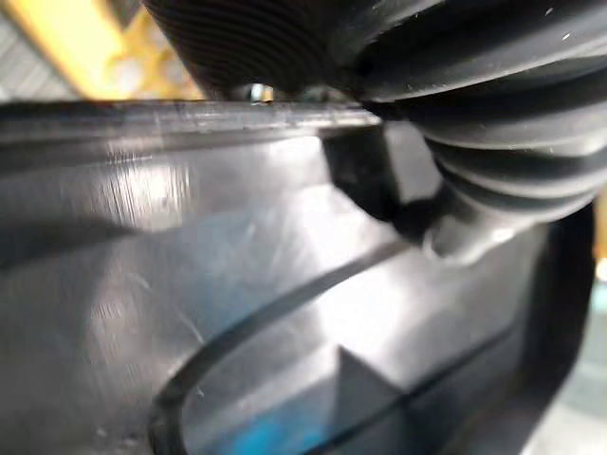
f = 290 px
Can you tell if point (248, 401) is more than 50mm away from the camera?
Yes
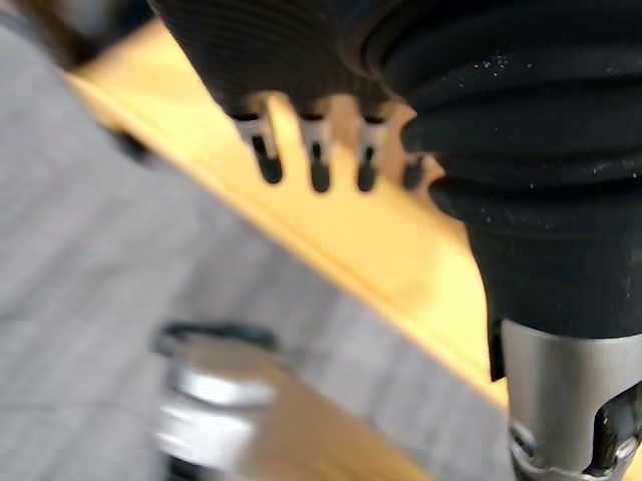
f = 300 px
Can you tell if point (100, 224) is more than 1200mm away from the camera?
No
